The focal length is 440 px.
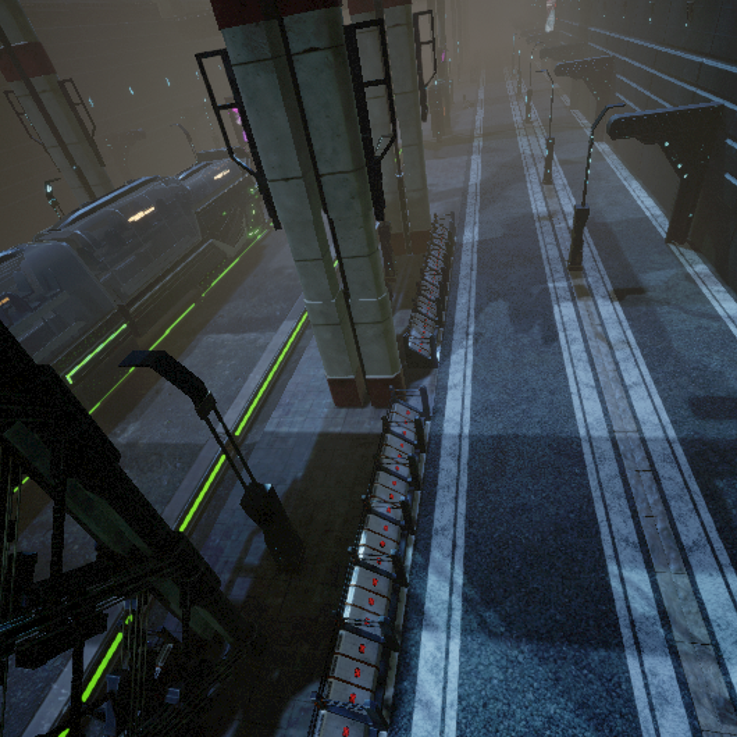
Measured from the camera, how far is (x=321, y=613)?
8727 millimetres

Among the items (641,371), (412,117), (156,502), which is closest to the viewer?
(641,371)

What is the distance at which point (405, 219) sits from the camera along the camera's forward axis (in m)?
20.5

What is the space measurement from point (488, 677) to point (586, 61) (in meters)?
35.6

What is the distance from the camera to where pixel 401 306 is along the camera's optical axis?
18.0 m

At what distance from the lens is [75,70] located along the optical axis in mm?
37037

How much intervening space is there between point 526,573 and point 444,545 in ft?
5.73

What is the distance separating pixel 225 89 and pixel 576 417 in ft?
203

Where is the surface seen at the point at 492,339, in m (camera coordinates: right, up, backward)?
(4.28, 0.95, -15.05)

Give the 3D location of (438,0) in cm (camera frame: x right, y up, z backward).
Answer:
(665, 3406, -4286)

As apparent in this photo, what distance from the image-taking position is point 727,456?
978cm

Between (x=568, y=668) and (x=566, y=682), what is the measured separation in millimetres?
220

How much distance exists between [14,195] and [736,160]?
40.2 metres

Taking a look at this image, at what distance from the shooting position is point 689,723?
6294 mm

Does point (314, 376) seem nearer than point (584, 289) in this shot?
Yes

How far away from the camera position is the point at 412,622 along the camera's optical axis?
826 centimetres

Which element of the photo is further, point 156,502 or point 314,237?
point 156,502

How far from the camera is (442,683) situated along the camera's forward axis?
735 centimetres

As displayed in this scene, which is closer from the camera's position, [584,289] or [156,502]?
[156,502]

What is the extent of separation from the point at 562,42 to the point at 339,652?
208 feet

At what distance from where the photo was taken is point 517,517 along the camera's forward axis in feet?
31.4

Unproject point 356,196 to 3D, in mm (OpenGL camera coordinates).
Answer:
(-224, 3596, -9601)

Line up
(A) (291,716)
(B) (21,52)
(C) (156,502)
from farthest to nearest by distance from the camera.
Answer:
(B) (21,52)
(C) (156,502)
(A) (291,716)
